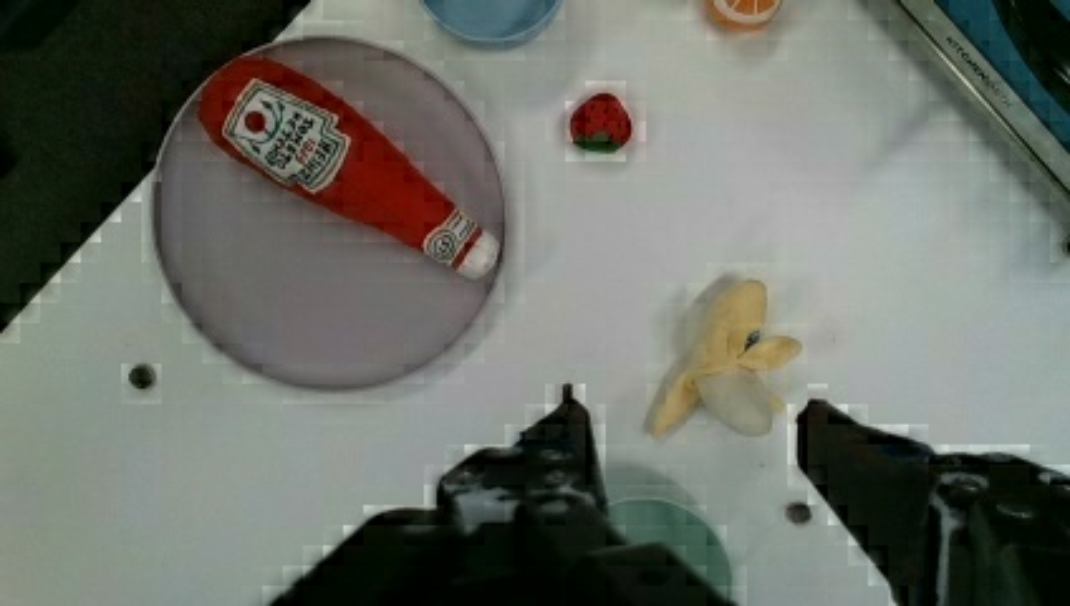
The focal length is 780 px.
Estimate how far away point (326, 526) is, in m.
0.57
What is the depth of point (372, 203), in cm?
52.5
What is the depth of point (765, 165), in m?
0.58
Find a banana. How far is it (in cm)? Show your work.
Position in the image: (725, 362)
Endpoints: (691, 350), (775, 396)
Span in pixels = √((775 - 691)² + (396 - 350)²) = 96 px
True span ≈ 7.1 cm
Depth = focal length × true span / span in pixels = 780 × 7.1 / 96 = 57.7 cm
